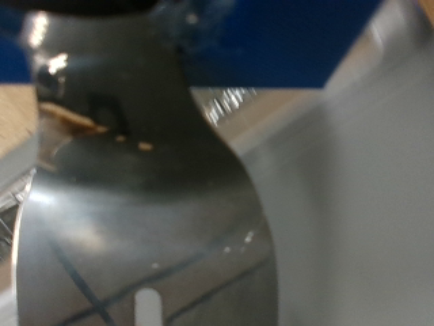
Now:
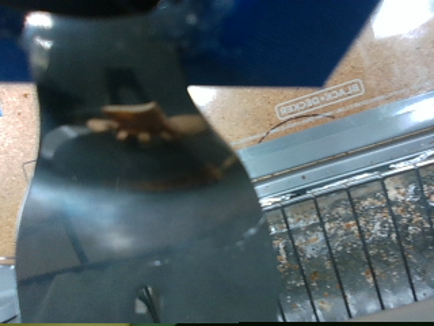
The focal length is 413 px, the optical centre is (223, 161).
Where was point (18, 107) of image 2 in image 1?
out of view
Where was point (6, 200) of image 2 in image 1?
out of view
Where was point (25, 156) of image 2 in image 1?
out of view
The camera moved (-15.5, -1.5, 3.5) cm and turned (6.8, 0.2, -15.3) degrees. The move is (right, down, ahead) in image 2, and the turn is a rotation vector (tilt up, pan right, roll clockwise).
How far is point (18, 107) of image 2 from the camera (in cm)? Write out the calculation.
In image 1: out of view, so can't triangulate
Depth ≈ 37.6 cm
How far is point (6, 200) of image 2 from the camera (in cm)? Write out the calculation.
In image 1: out of view, so can't triangulate
Depth ≈ 39.0 cm
